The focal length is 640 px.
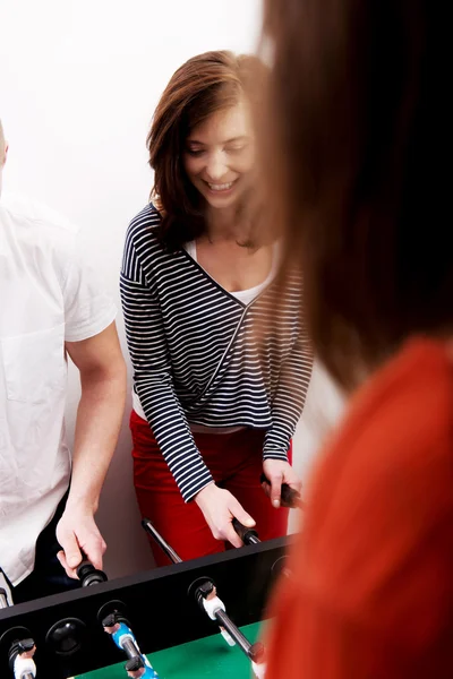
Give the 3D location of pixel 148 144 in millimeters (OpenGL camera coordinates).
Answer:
(-193, 485, -1598)

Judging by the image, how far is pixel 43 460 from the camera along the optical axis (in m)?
1.50

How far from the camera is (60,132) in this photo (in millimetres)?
1745

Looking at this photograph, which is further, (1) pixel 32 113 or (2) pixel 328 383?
(1) pixel 32 113

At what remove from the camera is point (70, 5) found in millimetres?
1685

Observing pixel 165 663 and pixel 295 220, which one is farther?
pixel 165 663

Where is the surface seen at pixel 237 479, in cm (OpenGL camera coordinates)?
(3, -39, -179)

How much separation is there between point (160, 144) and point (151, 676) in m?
1.06

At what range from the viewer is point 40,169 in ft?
5.75

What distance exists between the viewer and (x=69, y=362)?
1.90 meters

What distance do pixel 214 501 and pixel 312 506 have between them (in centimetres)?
120

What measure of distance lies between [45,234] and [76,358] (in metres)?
0.31

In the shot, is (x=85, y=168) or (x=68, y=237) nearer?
(x=68, y=237)

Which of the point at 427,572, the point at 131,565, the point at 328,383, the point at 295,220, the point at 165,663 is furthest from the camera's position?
the point at 131,565

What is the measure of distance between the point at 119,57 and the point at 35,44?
224 mm

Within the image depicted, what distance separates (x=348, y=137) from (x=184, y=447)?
1.28 m

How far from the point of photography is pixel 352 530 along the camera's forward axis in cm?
31

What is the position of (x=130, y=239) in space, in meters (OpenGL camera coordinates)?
(-0.23, 0.24, -1.57)

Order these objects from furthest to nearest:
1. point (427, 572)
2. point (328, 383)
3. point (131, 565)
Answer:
point (131, 565) > point (328, 383) > point (427, 572)

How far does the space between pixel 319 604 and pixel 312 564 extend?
2 cm

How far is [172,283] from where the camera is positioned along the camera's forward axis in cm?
157

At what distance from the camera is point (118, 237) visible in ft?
6.19

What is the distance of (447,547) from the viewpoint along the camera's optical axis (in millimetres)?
293
